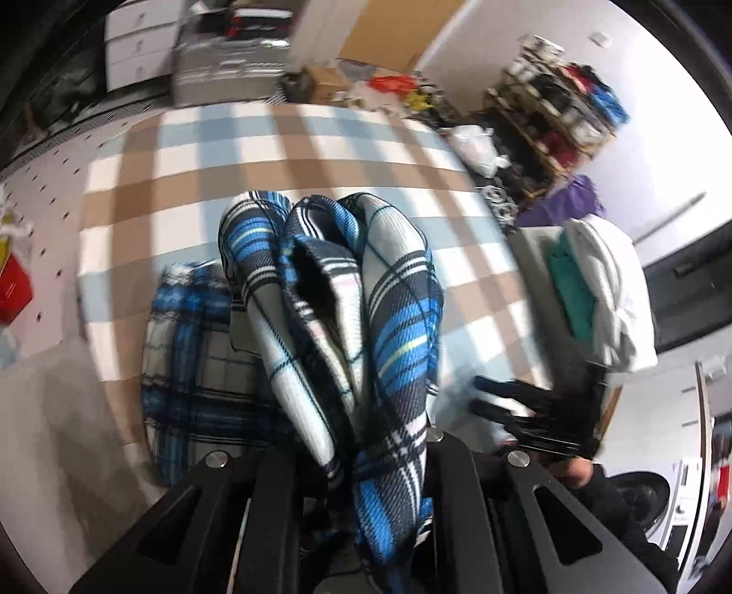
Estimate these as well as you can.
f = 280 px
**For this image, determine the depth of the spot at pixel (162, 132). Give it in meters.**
roughly 0.243 m

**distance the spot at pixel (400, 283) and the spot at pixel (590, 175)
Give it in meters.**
roughly 1.593 m

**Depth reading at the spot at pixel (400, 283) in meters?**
roughly 0.075 m

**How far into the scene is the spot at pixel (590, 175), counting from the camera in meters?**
roughly 0.980 m

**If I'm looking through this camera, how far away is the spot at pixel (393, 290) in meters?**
roughly 0.074 m

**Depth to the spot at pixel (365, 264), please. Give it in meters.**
roughly 0.079 m

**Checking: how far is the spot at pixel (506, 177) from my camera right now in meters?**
roughly 1.204 m

